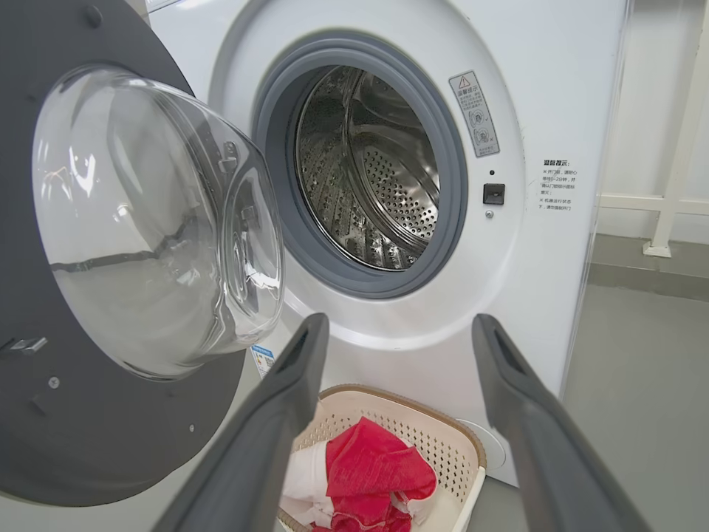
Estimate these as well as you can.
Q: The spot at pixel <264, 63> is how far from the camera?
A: 17.6 in.
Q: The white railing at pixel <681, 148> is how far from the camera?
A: 30.4 in.
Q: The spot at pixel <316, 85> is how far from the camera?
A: 19.1 in.
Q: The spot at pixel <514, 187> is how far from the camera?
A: 13.5 in.
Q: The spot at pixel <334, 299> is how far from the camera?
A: 22.4 in.
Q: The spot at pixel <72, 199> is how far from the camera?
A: 9.8 in.
